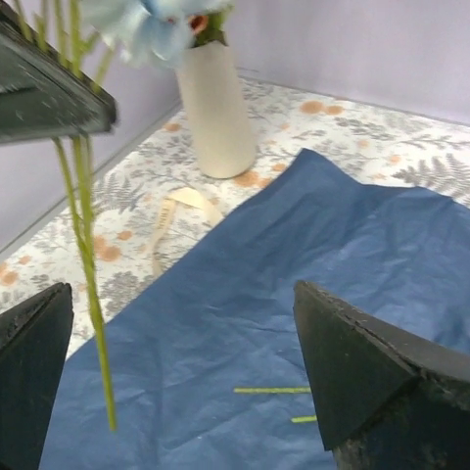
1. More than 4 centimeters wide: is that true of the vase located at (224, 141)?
Yep
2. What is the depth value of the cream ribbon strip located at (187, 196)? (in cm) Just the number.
66.1
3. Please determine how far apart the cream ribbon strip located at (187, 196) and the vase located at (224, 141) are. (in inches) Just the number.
4.0
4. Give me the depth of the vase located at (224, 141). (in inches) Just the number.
24.7
